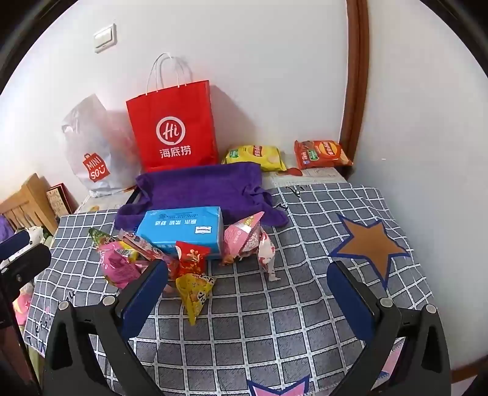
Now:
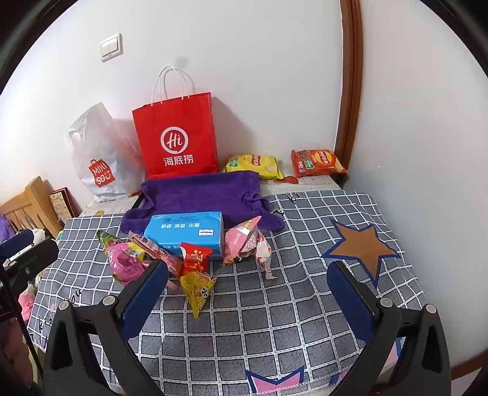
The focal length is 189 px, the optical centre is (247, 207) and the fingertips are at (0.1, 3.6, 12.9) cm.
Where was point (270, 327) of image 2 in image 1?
[274, 334]
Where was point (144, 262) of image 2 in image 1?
[137, 263]
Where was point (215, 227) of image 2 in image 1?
[213, 224]
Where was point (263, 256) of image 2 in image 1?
[266, 256]
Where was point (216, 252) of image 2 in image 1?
[215, 252]
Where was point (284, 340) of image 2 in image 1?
[288, 348]
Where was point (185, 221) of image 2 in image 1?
[181, 217]
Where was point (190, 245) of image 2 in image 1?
[185, 244]
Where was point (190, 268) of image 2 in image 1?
[186, 269]
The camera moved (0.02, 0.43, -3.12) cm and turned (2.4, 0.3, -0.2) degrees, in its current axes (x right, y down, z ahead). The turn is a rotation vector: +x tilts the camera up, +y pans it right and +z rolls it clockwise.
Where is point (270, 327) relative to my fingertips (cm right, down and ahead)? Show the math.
Same point in image 1: (274, 334)
Lens distortion: too large to triangulate
Estimated depth ≈ 23.5 cm
Right of the camera ≈ 3.4 cm
Down from the camera ≈ 17.8 cm
Offset = (right, down, depth) − fingertips = (3.4, 17.8, 23.5) − (0.1, 3.6, 12.9) = (3.3, 14.2, 10.6) cm
Between the fingers? no
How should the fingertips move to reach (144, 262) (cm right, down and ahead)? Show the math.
Same point in image 1: (137, 263)
Lens distortion: too large to triangulate
Estimated depth ≈ 28.9 cm
Right of the camera ≈ -18.3 cm
Down from the camera ≈ 9.9 cm
Offset = (right, down, depth) − fingertips = (-18.3, 9.9, 28.9) − (0.1, 3.6, 12.9) = (-18.4, 6.3, 16.0) cm
Between the fingers? no
